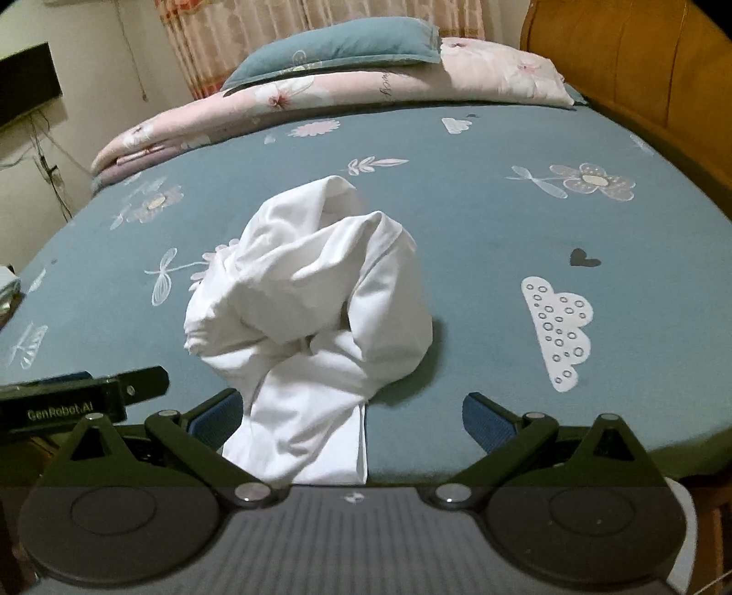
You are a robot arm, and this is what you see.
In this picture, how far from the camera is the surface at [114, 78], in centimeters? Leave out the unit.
150.4
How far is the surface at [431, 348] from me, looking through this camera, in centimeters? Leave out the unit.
29.0
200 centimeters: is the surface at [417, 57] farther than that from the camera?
no
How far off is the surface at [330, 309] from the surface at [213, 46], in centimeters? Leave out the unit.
278.3
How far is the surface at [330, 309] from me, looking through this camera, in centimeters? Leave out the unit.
24.7
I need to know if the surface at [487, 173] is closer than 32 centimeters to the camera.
no
